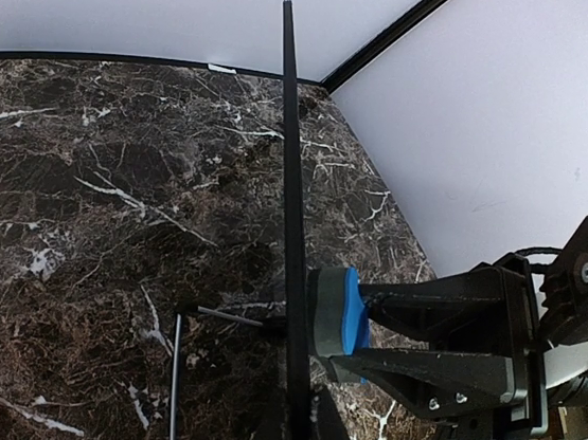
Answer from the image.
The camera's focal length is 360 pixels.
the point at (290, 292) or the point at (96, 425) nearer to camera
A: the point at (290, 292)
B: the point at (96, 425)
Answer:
A
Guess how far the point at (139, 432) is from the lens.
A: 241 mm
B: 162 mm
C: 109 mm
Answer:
A
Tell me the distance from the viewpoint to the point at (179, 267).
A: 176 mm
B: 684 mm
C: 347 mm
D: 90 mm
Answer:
C
